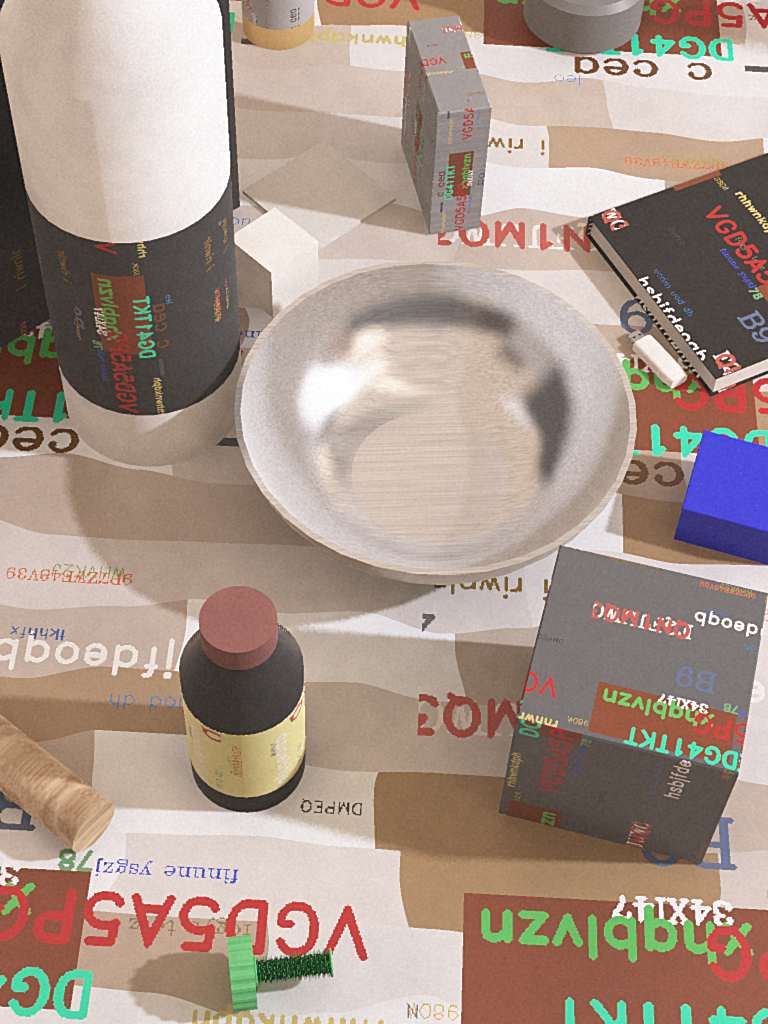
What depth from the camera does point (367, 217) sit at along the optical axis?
37.71 inches

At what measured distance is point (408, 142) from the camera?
3.184 feet

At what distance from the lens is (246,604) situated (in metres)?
0.676

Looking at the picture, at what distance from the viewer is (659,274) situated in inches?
36.28

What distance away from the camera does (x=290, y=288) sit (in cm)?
91.0

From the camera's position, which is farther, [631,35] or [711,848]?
[631,35]

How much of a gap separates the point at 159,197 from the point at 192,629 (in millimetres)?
202

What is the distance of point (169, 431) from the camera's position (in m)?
0.838

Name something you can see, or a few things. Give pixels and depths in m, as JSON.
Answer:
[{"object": "bolt", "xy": [268, 970], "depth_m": 0.694}, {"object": "box", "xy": [634, 704], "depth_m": 0.693}]

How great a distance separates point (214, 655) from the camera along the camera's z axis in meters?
0.671

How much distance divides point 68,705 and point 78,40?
29.0cm

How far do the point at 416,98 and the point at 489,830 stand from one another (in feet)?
1.303

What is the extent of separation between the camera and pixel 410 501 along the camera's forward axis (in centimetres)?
84.5

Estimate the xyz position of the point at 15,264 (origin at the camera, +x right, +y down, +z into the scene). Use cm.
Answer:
(-18.1, -12.1, 86.4)

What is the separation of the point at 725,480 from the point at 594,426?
0.218 feet

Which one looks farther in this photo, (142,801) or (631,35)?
(631,35)

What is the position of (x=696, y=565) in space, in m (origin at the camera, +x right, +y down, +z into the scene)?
(0.148, 0.025, 0.834)

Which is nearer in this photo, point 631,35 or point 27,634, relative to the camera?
point 27,634
